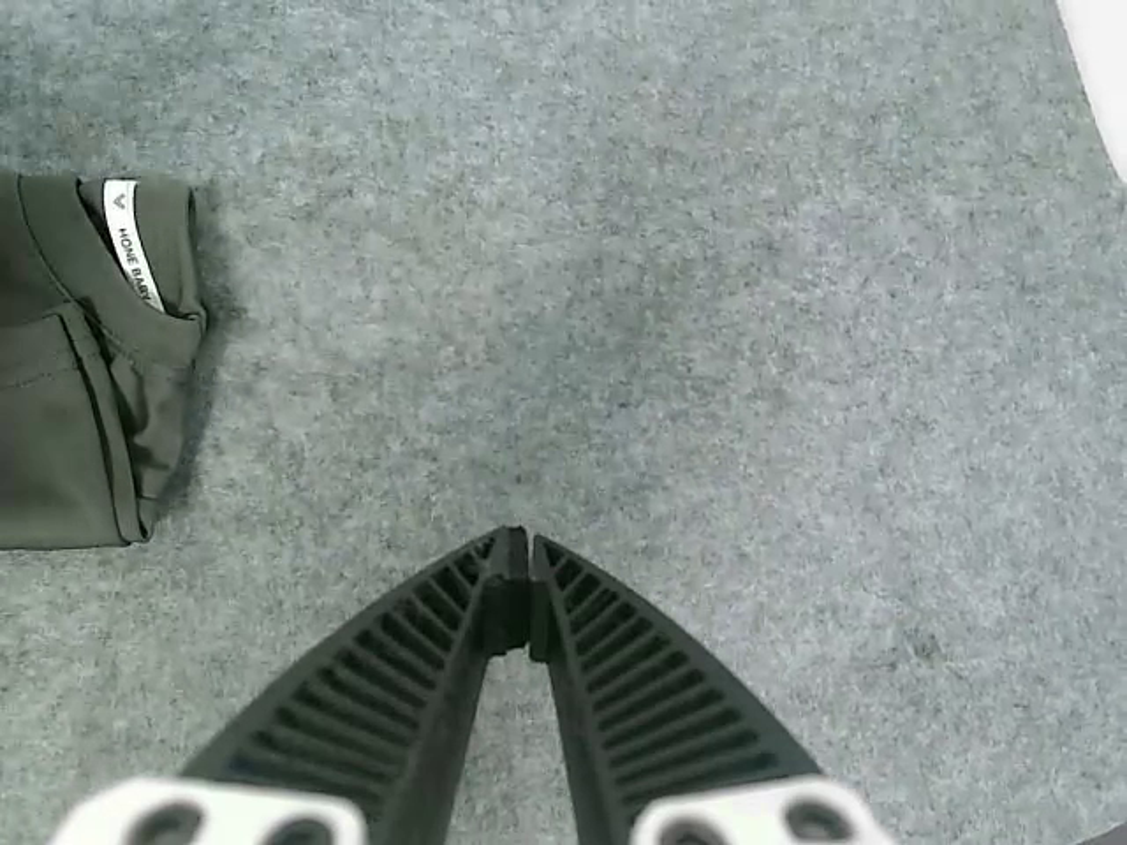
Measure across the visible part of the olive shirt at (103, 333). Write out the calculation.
Real span ~ 13.2 cm
Edge pixels: (103, 180), (103, 546)
Span in pixels = 546 - 180 = 366 px
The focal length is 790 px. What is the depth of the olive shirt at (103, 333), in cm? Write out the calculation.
Depth = focal length * real span / span in pixels = 790 * 13.2 / 366 = 28.5 cm
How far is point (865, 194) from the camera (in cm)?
39.0
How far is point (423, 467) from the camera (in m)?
0.31
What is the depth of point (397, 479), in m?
0.31
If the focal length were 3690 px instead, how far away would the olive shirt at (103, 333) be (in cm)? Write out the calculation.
Depth = focal length * real span / span in pixels = 3690 * 13.2 / 366 = 133.1 cm
